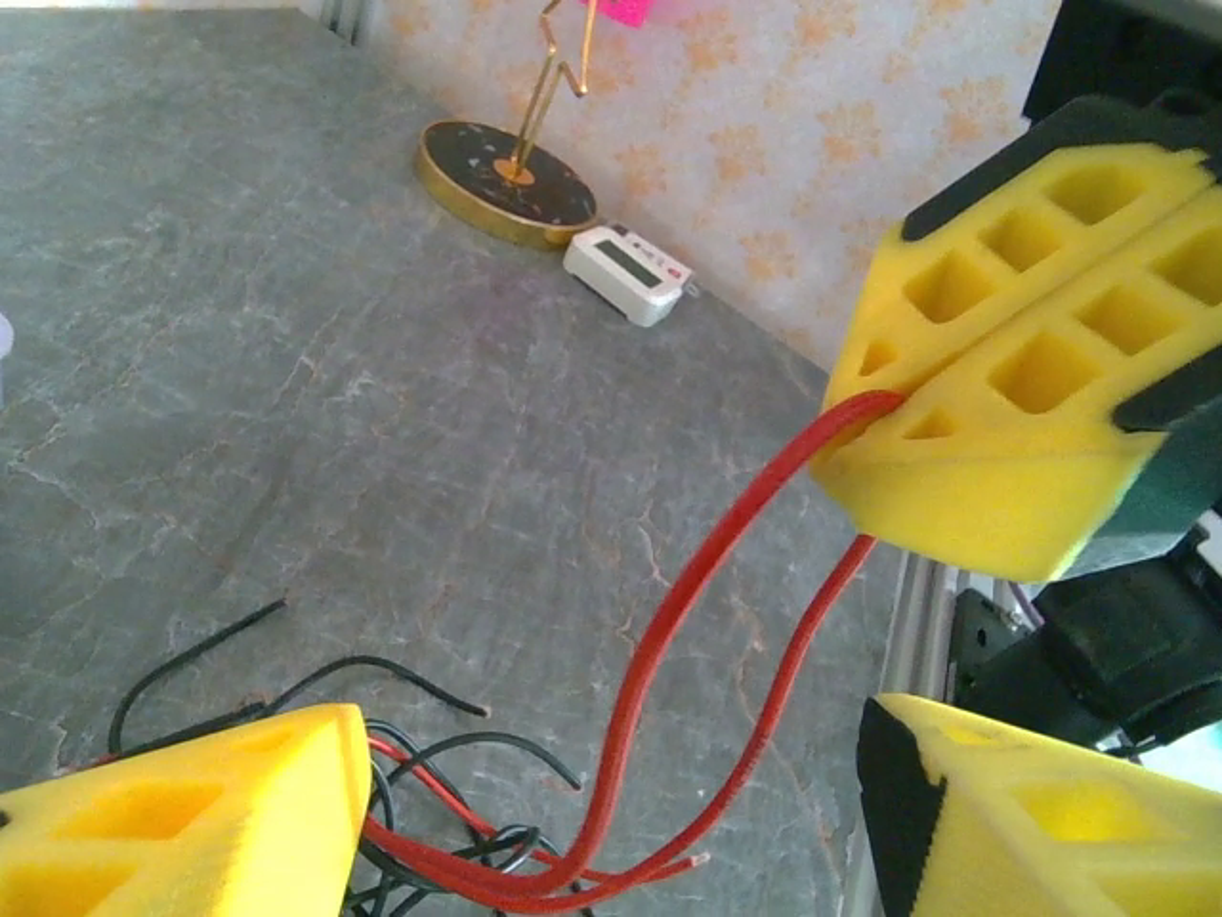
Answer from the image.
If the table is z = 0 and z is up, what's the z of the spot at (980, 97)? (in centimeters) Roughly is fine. 23 centimetres
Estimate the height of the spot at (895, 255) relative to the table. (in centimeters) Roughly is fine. 25 centimetres
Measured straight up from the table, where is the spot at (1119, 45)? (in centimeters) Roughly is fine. 29 centimetres
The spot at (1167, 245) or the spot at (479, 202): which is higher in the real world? The spot at (1167, 245)
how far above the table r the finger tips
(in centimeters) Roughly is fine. 20 centimetres
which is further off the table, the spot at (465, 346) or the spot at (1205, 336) The spot at (1205, 336)
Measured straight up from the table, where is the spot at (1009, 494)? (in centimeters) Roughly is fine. 24 centimetres
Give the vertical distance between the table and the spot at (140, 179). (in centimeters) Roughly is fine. 0 centimetres
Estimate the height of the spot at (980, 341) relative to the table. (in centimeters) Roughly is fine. 25 centimetres
